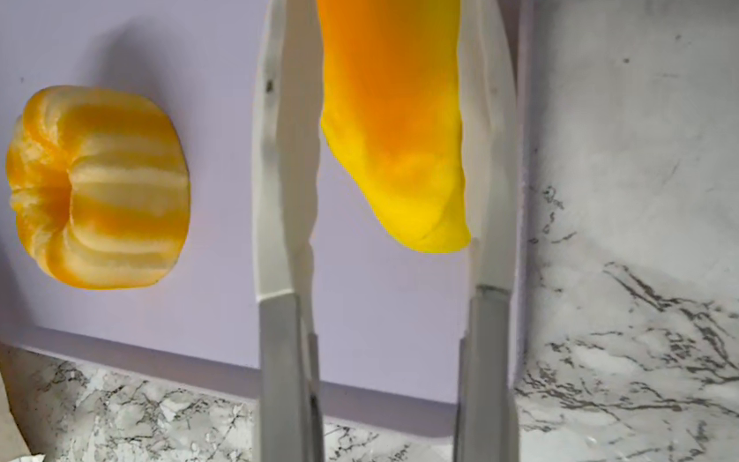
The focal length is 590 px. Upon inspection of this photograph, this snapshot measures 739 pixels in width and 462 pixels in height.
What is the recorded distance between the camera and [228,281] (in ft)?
0.919

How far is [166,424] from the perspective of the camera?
31.5cm

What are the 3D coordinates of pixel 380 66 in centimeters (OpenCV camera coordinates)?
(0.3, -4.2, 17.3)

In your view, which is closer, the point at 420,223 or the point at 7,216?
the point at 420,223

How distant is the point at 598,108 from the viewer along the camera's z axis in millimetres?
183

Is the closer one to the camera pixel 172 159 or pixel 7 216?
pixel 172 159

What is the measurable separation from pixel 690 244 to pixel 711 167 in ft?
0.067

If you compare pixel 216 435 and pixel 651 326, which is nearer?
pixel 651 326

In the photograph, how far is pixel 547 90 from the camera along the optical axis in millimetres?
191

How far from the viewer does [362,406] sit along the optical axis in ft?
0.753

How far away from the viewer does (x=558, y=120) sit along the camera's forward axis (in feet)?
0.621

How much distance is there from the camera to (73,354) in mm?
347

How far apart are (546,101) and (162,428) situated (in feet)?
0.829

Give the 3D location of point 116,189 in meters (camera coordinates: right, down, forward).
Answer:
(-0.109, -0.015, 0.267)

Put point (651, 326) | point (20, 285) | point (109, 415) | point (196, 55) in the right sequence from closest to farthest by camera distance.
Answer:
point (651, 326) → point (196, 55) → point (109, 415) → point (20, 285)

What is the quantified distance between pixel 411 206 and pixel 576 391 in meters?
0.078

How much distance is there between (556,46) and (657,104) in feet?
0.117

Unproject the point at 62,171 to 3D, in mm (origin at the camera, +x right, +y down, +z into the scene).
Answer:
(-145, -24, 295)

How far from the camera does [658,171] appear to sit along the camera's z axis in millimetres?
172

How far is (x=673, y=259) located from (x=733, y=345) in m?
0.028

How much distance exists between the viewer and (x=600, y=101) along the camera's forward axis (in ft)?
0.597

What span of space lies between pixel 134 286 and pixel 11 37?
0.184m

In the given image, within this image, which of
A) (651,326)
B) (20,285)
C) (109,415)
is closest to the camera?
(651,326)
